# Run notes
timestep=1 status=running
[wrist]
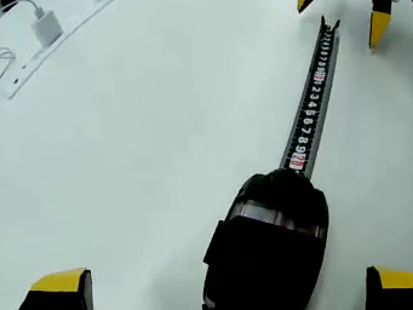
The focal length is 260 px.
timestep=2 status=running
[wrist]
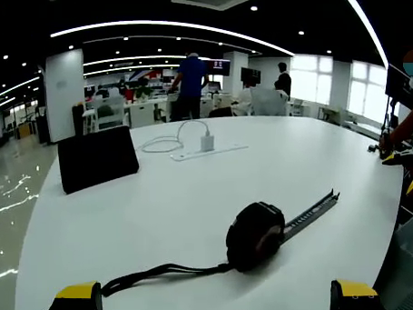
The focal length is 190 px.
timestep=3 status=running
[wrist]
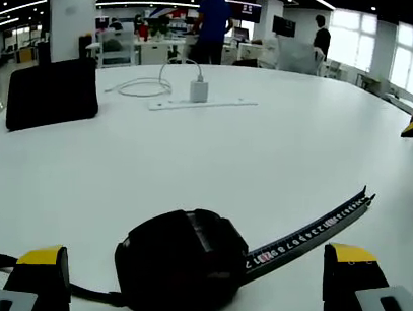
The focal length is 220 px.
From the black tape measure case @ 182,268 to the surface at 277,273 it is 0.120 m.
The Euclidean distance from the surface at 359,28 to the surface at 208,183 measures 6.569 m.
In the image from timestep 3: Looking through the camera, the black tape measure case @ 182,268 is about 0.097 m away.
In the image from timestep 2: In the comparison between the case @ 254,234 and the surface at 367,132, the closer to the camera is the case @ 254,234.
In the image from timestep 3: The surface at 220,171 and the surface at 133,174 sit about 0.119 m from each other.
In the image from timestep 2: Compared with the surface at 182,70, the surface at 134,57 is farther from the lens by 2.804 m.
